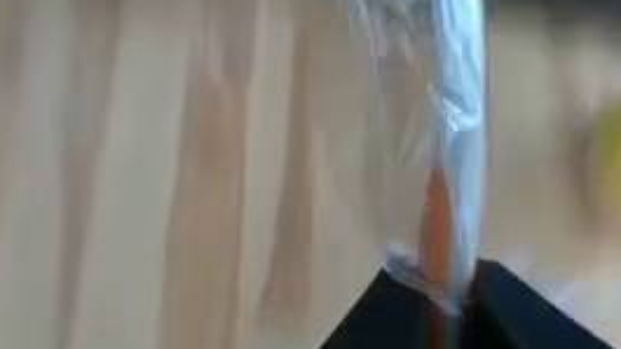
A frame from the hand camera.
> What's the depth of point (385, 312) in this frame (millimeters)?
Approximately 87 mm.
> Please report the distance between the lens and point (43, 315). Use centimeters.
Maybe 40 cm.
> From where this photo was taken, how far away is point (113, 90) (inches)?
Its depth is about 18 in.
